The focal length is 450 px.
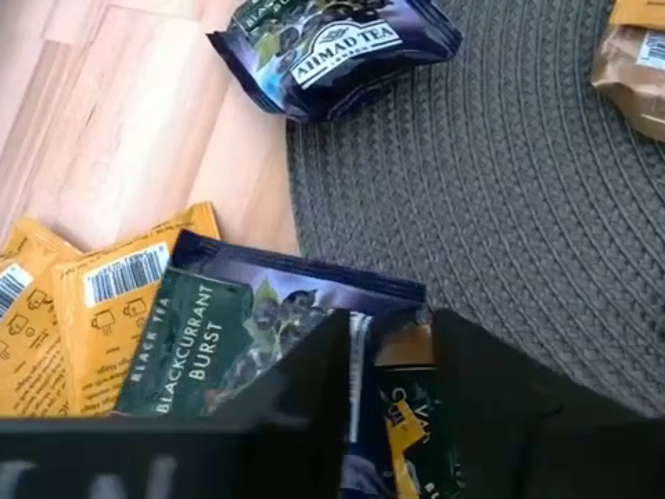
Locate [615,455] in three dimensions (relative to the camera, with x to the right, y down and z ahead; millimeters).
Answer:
(28, 20, 42)

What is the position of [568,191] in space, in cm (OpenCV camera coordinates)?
(6.7, -1.6, 12.4)

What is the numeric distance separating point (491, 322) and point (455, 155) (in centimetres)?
5.1

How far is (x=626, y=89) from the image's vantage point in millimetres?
115

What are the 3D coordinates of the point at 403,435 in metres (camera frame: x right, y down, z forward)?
(0.019, 0.050, 0.118)

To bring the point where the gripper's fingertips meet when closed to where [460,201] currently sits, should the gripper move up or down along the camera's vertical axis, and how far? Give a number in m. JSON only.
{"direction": "up", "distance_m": 0.034}

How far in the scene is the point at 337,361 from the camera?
0.077m

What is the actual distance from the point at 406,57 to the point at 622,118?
0.211 ft

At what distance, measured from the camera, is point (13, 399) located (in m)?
0.155

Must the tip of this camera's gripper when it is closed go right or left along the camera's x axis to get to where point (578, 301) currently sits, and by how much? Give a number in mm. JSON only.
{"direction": "right", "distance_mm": 52}

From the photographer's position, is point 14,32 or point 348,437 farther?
point 14,32

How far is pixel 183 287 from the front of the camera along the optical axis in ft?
0.402

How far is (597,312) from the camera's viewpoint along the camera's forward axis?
11.7 cm

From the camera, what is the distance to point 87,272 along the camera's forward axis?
0.153 metres

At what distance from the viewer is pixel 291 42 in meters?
0.141

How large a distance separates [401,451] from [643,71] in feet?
0.389

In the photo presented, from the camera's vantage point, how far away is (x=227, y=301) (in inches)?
4.66

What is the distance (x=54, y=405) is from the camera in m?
0.152

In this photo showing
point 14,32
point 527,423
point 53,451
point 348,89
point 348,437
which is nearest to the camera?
point 53,451

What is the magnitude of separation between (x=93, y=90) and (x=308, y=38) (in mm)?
99

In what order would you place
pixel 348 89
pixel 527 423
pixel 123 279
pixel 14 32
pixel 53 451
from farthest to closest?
pixel 14 32
pixel 123 279
pixel 348 89
pixel 527 423
pixel 53 451

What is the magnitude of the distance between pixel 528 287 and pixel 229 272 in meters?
0.082

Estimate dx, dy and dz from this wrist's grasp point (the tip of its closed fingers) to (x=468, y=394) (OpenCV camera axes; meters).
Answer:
(0.010, 0.006, -0.029)

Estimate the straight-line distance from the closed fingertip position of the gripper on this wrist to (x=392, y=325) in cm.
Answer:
0.2

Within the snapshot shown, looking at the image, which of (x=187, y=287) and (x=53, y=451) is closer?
(x=53, y=451)
